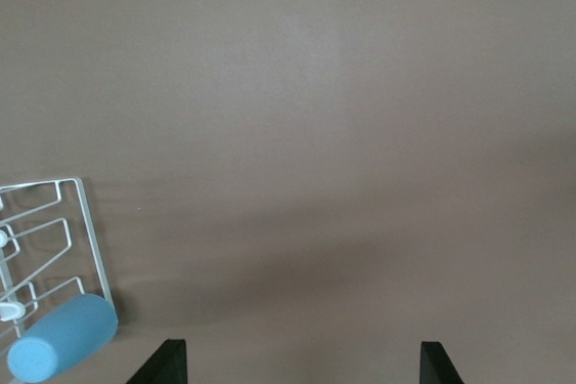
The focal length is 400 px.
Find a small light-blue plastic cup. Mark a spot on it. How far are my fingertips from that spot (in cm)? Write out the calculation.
Where the fingertips would meet: pixel (305, 348), depth ≈ 16.4 cm
Small light-blue plastic cup: pixel (83, 326), depth ≈ 50.0 cm
Ahead = object depth - fingertip depth = 50.0 - 16.4 = 33.6 cm
Right of the fingertips ≈ -30.4 cm
Down from the fingertips ≈ 10.1 cm
Total distance = √(ahead² + right² + down²) = √(33.6² + (-30.4)² + 10.1²) = 46.4 cm
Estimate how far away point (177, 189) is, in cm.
56.8
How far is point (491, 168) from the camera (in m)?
0.61
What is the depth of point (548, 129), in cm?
60.2
